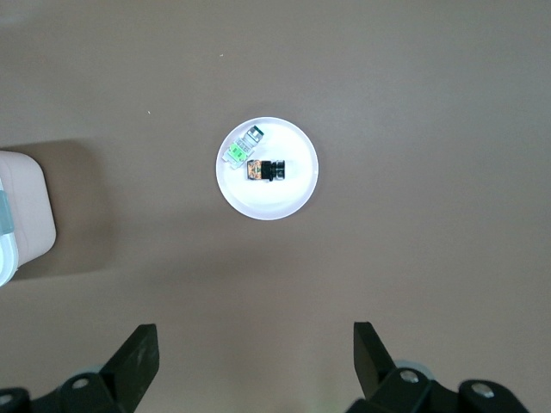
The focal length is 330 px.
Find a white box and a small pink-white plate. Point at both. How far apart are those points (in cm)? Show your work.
White box: pixel (22, 206), depth ≈ 54.1 cm
Small pink-white plate: pixel (268, 203), depth ≈ 62.5 cm
Gap in the image plane ≈ 40.1 cm
Depth gap = 62.5 - 54.1 = 8.4 cm
Straight-line distance = √(gap in the image plane² + depth gap²) = √(40.1² + 8.4²) = 41.0 cm
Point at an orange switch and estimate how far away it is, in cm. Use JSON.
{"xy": [266, 170], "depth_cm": 59.1}
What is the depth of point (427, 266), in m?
0.635
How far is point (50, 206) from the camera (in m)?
0.631
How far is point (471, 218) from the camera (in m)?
0.620
